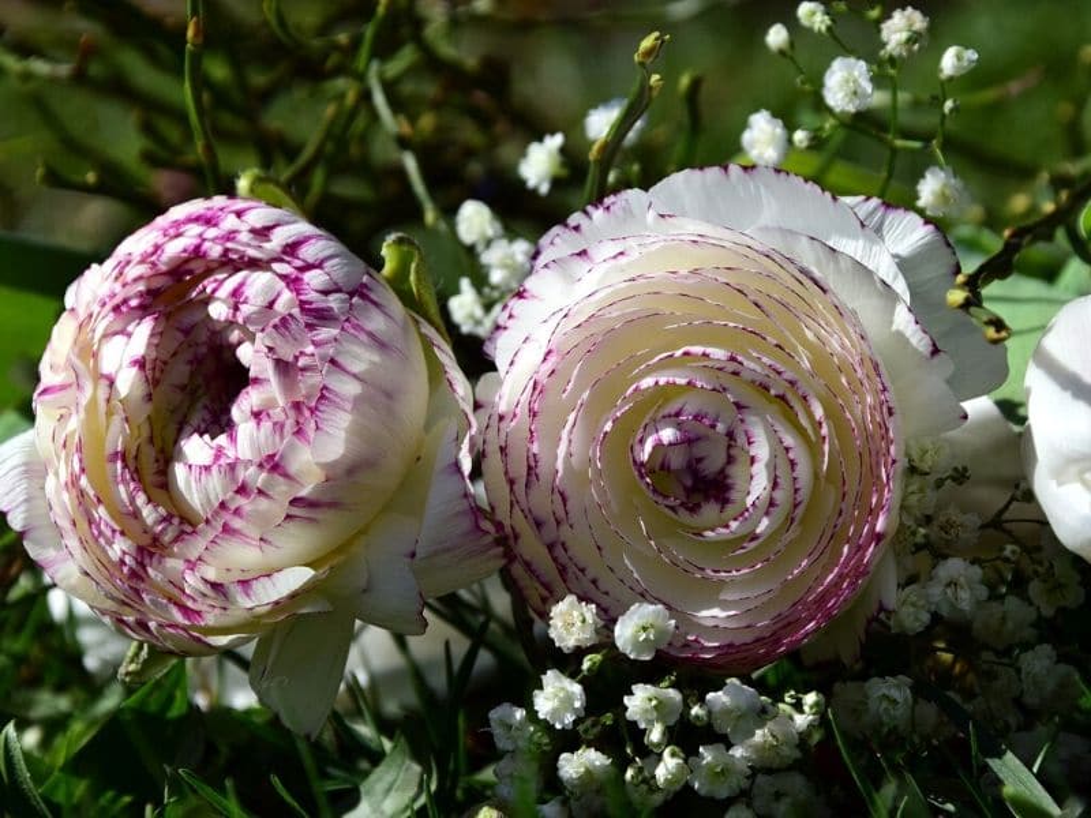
Check the length of the small white flower cluster @ (494,265).
=> 2.2 centimeters
In this image, is the pink-streaked ranunculus @ (720,404) narrower than 10 centimeters?
=> Yes
How wide do my fingers need to spread to hold the flower center spiral @ (688,457)?
=> 1.6 centimeters
How wide is the small white flower cluster @ (494,265), so I know how far to open the claw?
=> 1.2 centimeters
camera to the pink-streaked ranunculus @ (720,404) distance pls
=> 29.1 centimeters
